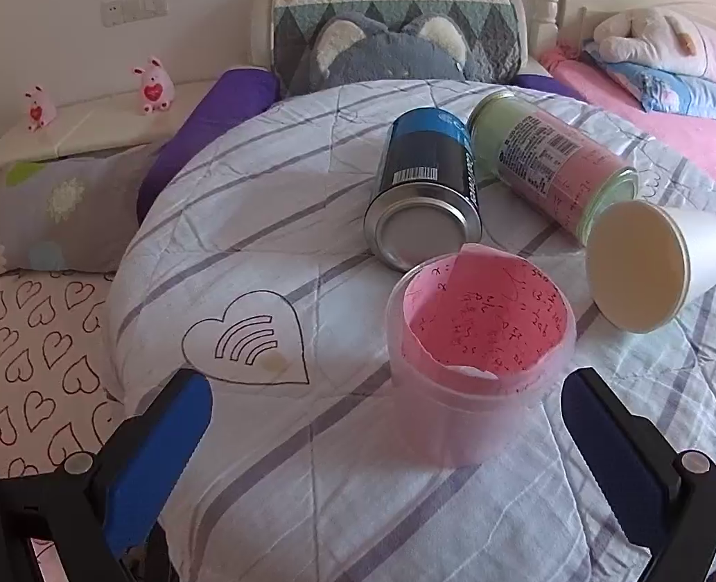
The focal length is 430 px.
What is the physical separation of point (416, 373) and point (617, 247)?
15.1cm

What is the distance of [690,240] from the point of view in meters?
0.170

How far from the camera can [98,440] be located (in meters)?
0.600

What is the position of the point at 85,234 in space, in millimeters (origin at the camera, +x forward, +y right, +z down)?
(848, -640, -114)

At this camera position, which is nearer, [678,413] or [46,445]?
[678,413]

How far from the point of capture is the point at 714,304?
21.5 centimetres

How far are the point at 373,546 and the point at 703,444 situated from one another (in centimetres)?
16.8

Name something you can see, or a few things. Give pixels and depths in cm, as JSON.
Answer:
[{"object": "round cloth-covered table", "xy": [324, 487], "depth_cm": 16.3}, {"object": "white paper cup", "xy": [660, 261], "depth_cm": 17.8}]

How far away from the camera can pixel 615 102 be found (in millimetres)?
857

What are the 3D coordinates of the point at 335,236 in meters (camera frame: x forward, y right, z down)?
(0.274, -0.014, -0.035)

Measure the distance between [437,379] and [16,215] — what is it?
1189 millimetres

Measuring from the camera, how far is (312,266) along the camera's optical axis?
0.255 meters

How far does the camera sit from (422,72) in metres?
0.882

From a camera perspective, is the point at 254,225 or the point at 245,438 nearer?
the point at 245,438

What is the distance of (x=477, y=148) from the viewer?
1.031ft

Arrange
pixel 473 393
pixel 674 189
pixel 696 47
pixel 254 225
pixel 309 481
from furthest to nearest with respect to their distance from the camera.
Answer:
1. pixel 696 47
2. pixel 674 189
3. pixel 254 225
4. pixel 309 481
5. pixel 473 393

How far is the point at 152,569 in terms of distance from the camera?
20.92 inches

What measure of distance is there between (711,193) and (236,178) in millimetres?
456
